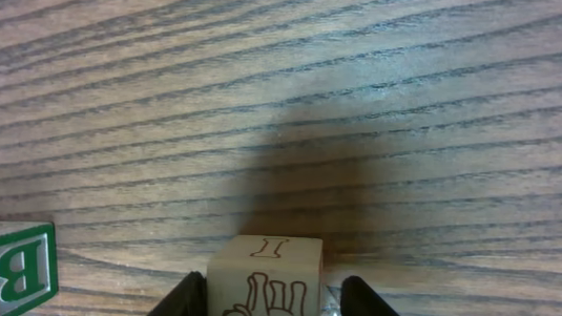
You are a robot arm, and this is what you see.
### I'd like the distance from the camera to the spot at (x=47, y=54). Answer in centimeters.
~13.0 centimeters.

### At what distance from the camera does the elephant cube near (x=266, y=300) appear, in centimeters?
~8.2 centimeters.

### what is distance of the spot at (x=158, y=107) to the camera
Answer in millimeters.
~123 millimeters.

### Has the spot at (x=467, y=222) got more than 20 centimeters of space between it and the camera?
No.

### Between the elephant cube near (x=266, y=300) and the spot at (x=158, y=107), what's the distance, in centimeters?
~7.8 centimeters.

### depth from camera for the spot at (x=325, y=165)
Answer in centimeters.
~11.4 centimeters.

